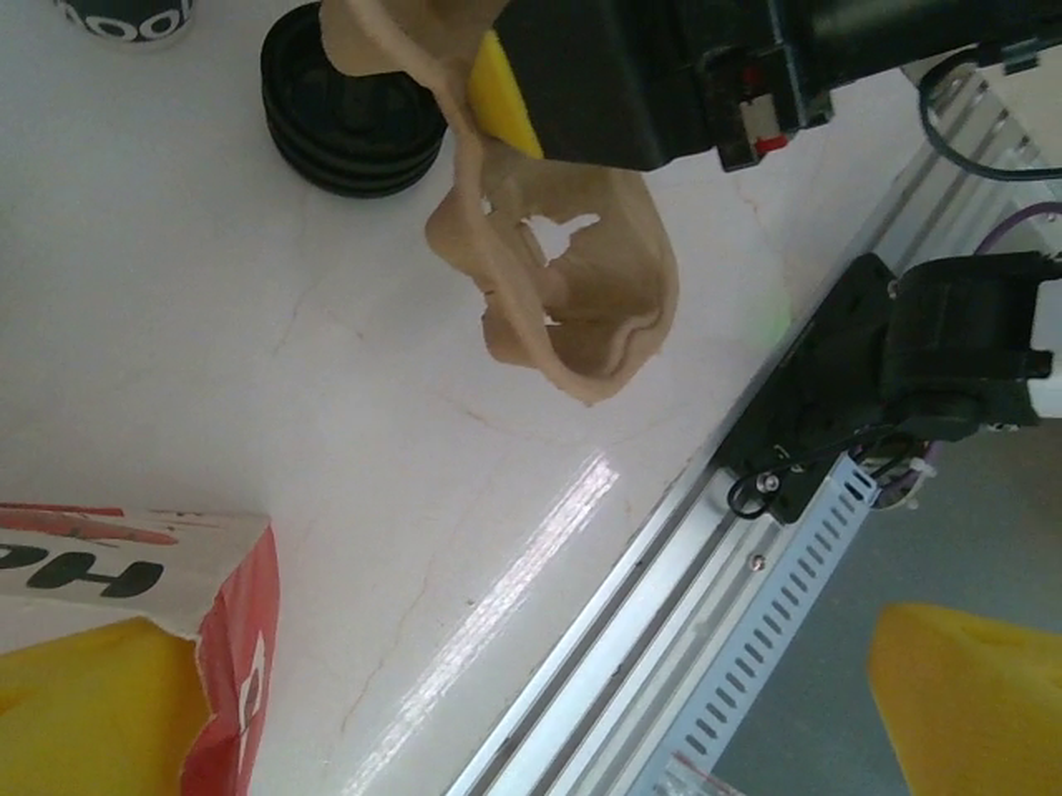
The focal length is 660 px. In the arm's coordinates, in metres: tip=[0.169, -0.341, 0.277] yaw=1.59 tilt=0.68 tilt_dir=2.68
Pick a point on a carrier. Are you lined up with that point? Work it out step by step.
Carrier: at (563, 282)
Going straight down, the gripper lands at: (366, 535)
Offset right in the picture ≈ 0.069 m
Offset up in the picture ≈ 0.109 m
Picture right, in the arm's axes = (cos(yaw), sin(yaw)) = (cos(1.59), sin(1.59)) = (-0.019, 1.000)
Picture up, in the arm's axes = (-sin(yaw), cos(yaw)) = (-1.000, -0.019)
Move = offset right * picture right + offset up * picture up = 0.069 * (-0.019, 1.000) + 0.109 * (-1.000, -0.019) = (-0.110, 0.067) m
Goal = tip + move = (0.169, -0.341) + (-0.110, 0.067) = (0.059, -0.274) m
Length of the move = sqrt((-0.110)^2 + 0.067^2) = 0.129 m
Lined up (within 0.02 m)? 0.129 >= 0.02, so no
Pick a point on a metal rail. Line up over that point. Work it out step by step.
Metal rail: at (662, 616)
Going straight down, the gripper lands at: (366, 535)
Offset right in the picture ≈ 0.173 m
Offset up in the picture ≈ -0.053 m
Picture right, in the arm's axes = (cos(yaw), sin(yaw)) = (cos(1.59), sin(1.59)) = (-0.019, 1.000)
Picture up, in the arm's axes = (-sin(yaw), cos(yaw)) = (-1.000, -0.019)
Move = offset right * picture right + offset up * picture up = 0.173 * (-0.019, 1.000) + (-0.053) * (-1.000, -0.019) = (0.050, 0.174) m
Goal = tip + move = (0.169, -0.341) + (0.050, 0.174) = (0.219, -0.167) m
Length of the move = sqrt(0.050^2 + 0.174^2) = 0.181 m
Lined up to begin with (within 0.02 m)? 0.181 >= 0.02, so no
